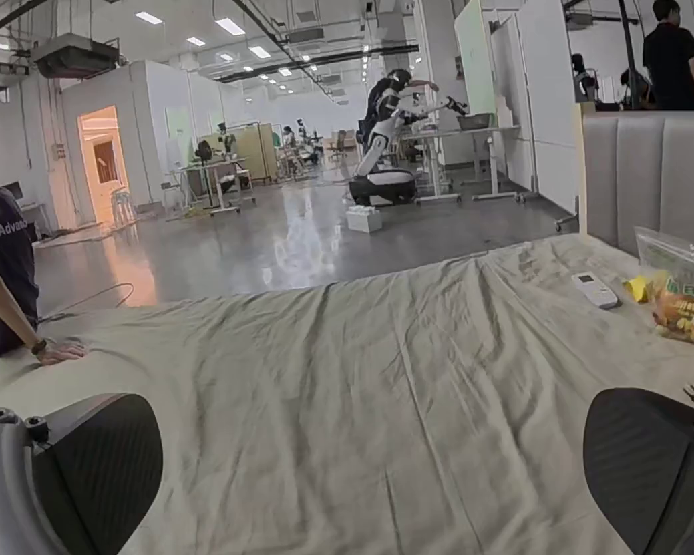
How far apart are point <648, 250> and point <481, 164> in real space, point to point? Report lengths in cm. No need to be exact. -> Around 501 centimetres.
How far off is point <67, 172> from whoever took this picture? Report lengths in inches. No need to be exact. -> Around 240 inches.
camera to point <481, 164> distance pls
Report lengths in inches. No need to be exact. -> I'd estimate 196 inches.
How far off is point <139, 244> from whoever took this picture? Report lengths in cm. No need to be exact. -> The depth is 440 centimetres.
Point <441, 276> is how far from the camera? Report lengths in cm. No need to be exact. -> Approximately 92 centimetres.
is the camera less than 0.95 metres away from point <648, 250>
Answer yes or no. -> yes
